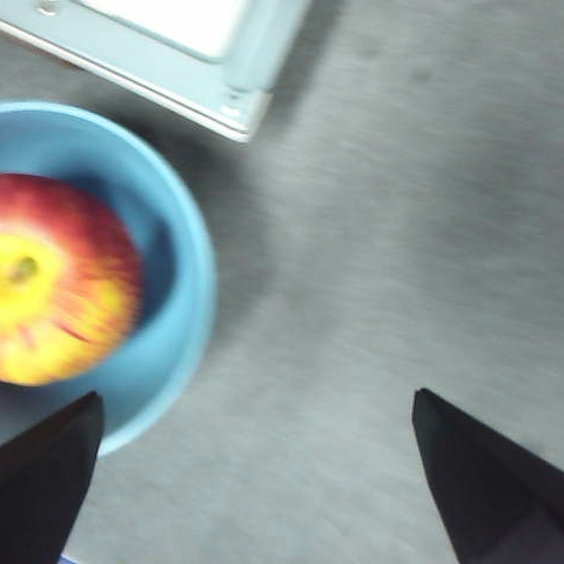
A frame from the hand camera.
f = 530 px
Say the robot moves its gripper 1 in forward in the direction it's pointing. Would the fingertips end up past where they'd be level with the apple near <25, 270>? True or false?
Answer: false
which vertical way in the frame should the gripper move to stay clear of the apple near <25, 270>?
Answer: down
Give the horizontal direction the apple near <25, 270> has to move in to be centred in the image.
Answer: right
